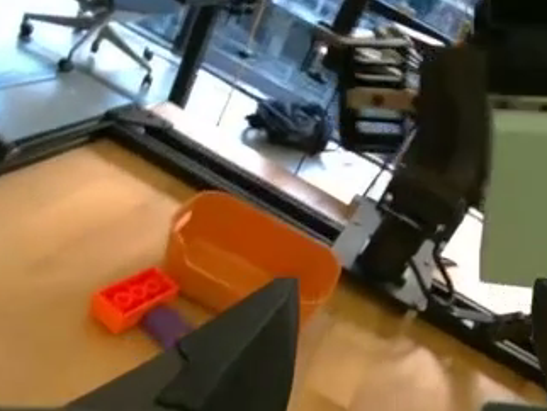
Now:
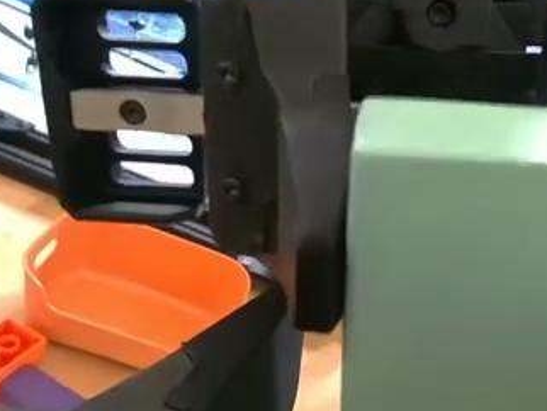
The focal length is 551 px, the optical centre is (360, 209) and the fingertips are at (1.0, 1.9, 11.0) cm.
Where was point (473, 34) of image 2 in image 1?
[544, 63]
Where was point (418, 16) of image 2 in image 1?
[518, 53]
